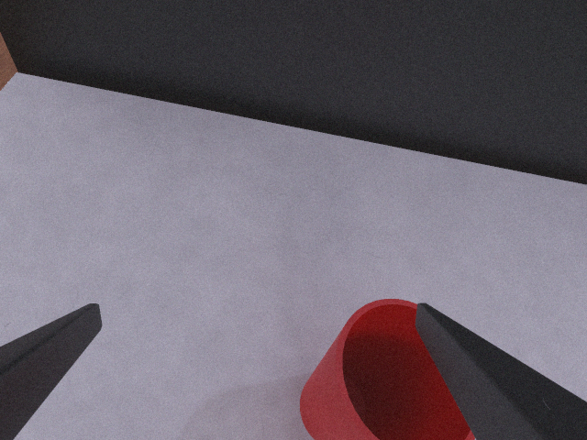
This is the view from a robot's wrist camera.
The distance between the lens and the spot at 348,237 is 32.6 cm.
The distance between the lens and the cup seen at 381,382 is 22.4 cm.
The distance between the lens and the spot at 184,336 is 24.4 cm.
The distance between the lens and the spot at 252,299 is 27.1 cm.
The distance between the lens and the spot at 435,412 is 17.5 cm.
The distance between the lens and the spot at 412,303 is 17.5 cm.
